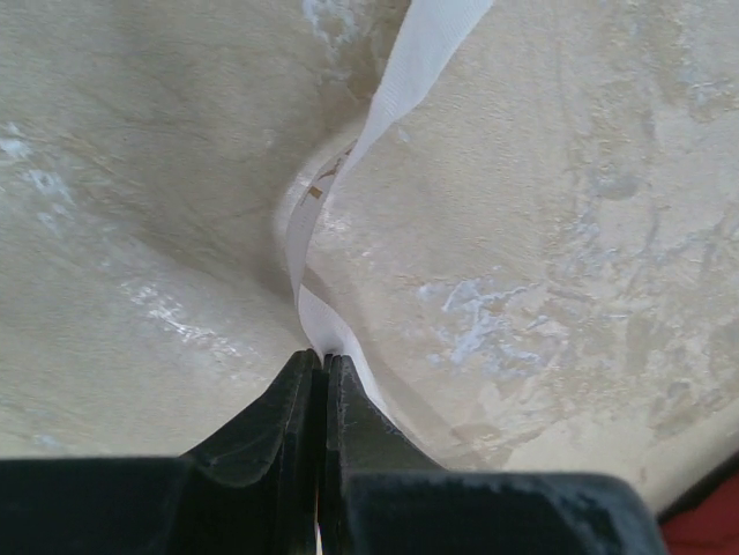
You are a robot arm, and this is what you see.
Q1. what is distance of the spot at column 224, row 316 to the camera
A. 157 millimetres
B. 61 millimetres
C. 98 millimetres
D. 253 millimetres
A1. A. 157 millimetres

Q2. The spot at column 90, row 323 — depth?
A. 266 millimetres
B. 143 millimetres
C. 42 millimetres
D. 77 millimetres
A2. B. 143 millimetres

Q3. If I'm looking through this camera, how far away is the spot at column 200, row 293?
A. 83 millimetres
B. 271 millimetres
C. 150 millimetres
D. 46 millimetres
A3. C. 150 millimetres

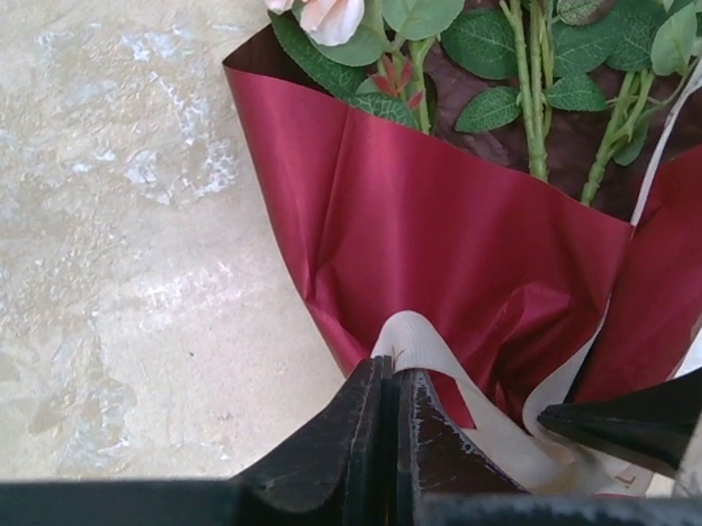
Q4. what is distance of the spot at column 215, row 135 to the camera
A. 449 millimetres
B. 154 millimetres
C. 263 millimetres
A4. C. 263 millimetres

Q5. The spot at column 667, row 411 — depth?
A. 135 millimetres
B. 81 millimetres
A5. A. 135 millimetres

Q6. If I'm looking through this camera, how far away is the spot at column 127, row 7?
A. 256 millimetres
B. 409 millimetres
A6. A. 256 millimetres

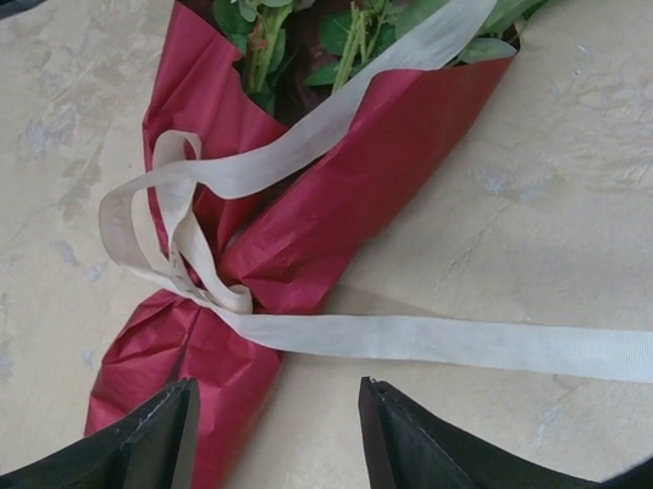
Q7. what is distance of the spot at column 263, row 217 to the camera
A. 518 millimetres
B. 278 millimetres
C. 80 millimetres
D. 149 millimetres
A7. B. 278 millimetres

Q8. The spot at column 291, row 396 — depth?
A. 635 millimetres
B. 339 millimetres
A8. B. 339 millimetres

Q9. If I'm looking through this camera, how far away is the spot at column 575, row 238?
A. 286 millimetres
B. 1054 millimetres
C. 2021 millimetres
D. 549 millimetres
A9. A. 286 millimetres

